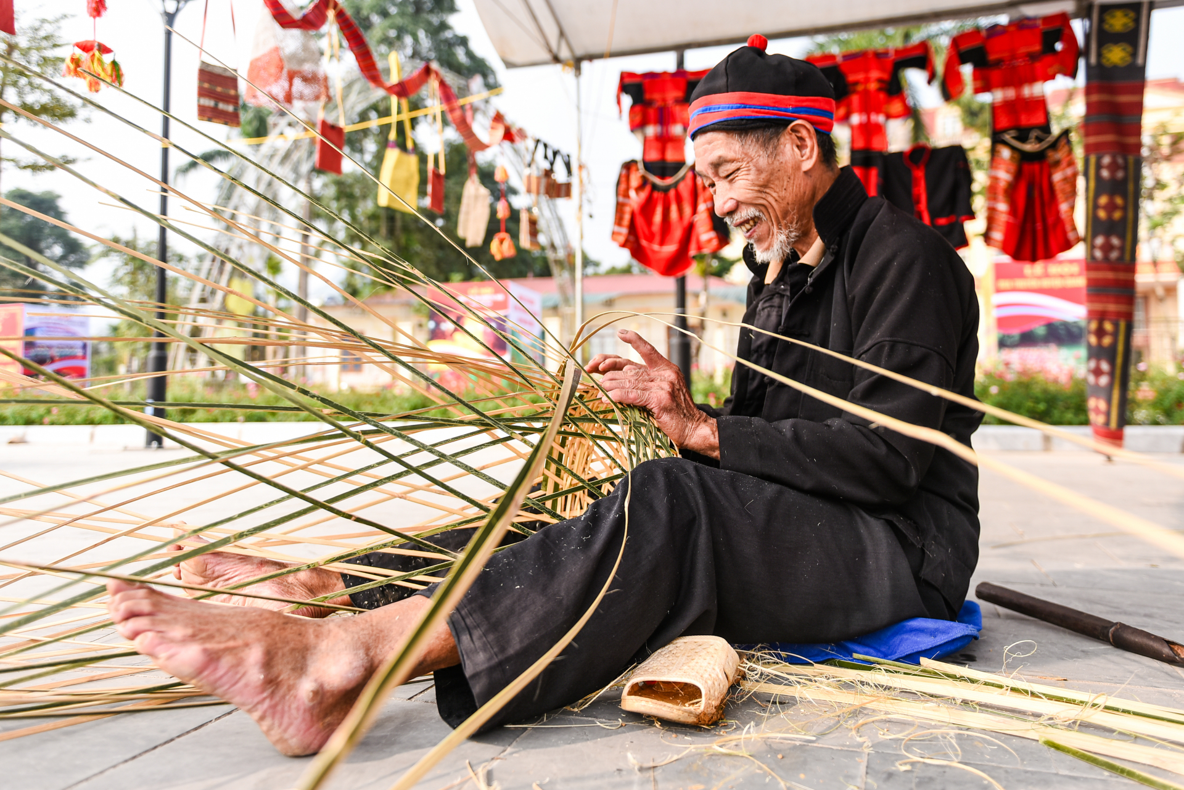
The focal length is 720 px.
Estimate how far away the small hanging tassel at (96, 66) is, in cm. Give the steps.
Edge pixels: (62, 72), (123, 72)
Real size ≈ 23.4 cm
Size in the image = 123 - 62 = 61 px
Depth = focal length · real size / size in the image = 720 · 23.4 / 61 = 276.2 cm
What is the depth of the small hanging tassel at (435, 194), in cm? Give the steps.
Edge pixels: (437, 168), (436, 212)
Real size ≈ 32.9 cm
Size in the image = √((437 - 436)² + (212 - 168)²) = 44 px
Depth = focal length · real size / size in the image = 720 · 32.9 / 44 = 538.4 cm
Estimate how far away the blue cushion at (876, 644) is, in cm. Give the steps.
Edge pixels: (783, 659), (981, 616)
Real size ≈ 31.9 cm
Size in the image = √((981 - 783)² + (659 - 616)²) = 203 px
Depth = focal length · real size / size in the image = 720 · 31.9 / 203 = 113.1 cm
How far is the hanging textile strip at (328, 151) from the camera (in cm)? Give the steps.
Edge pixels: (332, 124), (327, 171)
Real size ≈ 29.7 cm
Size in the image = √((332 - 327)² + (171 - 124)²) = 47 px
Depth = focal length · real size / size in the image = 720 · 29.7 / 47 = 455.0 cm
